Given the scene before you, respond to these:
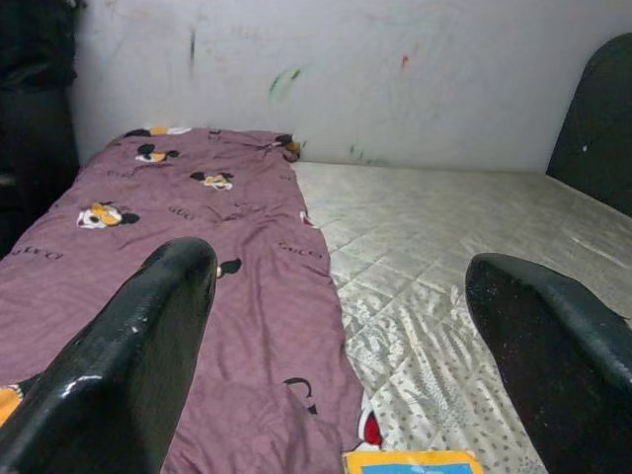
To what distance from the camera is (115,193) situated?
3.262 ft

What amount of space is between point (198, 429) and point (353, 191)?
37.02 inches

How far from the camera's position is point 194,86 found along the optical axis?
1317 millimetres

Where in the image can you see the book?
[410,460]

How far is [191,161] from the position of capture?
3.957ft

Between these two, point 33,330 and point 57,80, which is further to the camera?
point 57,80

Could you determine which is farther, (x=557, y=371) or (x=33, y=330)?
(x=33, y=330)

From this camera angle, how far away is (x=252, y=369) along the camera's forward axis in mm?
540

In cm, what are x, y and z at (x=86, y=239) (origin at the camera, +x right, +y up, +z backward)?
(-47.0, -0.3, -81.5)

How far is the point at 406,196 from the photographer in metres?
1.261

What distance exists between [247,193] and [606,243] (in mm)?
1005

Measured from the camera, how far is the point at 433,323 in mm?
705

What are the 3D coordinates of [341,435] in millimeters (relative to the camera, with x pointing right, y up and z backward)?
(28, -233, -469)

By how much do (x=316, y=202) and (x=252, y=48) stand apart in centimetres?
57.8

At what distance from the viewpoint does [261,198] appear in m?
1.059

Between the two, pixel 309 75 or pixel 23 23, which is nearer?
pixel 23 23

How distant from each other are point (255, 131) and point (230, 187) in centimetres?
37.4

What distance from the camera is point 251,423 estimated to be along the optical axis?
418 mm
